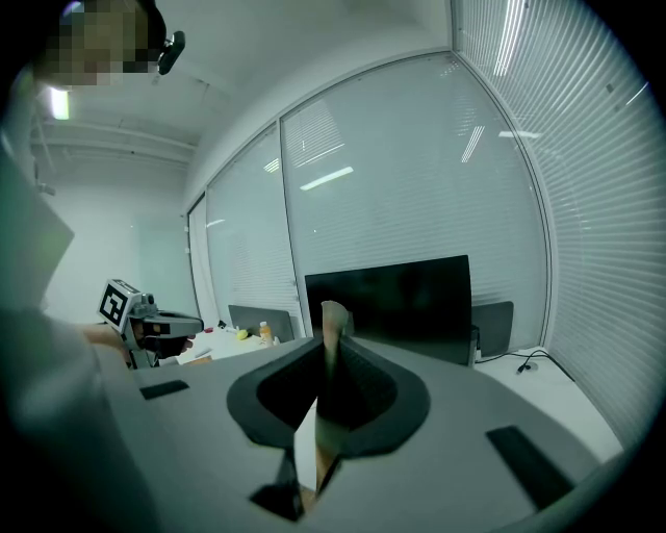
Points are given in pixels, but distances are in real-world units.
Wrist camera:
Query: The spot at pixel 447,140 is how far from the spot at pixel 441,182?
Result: Roughly 22.1 cm.
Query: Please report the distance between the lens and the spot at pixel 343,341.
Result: About 9.6 cm from the camera.
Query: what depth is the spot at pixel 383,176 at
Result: The camera is 64.6 cm from the spot at pixel 383,176.
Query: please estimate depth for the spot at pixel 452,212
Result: It's about 53.1 cm away.
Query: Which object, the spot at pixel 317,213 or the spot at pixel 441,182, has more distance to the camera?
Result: The spot at pixel 317,213 is the more distant one.
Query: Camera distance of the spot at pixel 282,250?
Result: The depth is 93.3 cm.
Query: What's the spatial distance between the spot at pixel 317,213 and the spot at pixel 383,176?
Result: My estimate is 37.9 cm.
